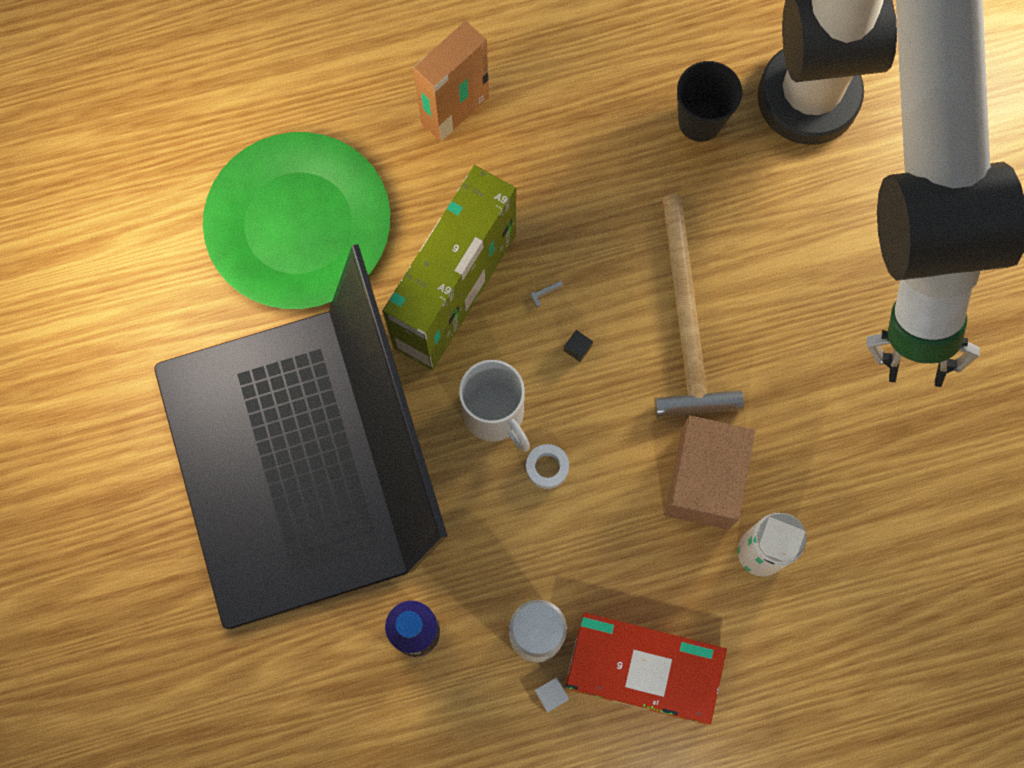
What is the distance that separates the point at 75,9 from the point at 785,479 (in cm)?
114.9

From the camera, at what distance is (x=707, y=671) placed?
1.708 metres

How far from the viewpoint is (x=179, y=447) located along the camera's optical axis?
5.981ft

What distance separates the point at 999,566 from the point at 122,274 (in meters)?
1.182

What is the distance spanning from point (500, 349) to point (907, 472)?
1.774ft

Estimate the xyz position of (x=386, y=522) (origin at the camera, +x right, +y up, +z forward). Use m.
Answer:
(-0.157, -0.173, 1.801)

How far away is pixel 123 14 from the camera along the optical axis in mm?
1978

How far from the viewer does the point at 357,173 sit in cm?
191.0

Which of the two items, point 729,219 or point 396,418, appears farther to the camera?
point 729,219

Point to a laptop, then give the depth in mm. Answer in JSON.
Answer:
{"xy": [301, 459], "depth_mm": 1820}

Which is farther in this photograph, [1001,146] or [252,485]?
[1001,146]

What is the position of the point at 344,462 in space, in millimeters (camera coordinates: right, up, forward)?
(-211, -99, 1818)

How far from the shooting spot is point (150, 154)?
193.0cm

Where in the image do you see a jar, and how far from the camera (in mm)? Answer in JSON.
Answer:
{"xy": [772, 544], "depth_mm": 1661}

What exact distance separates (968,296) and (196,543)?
967 millimetres

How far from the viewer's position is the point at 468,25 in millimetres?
1791

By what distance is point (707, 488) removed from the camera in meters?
1.736

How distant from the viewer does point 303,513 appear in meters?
1.802
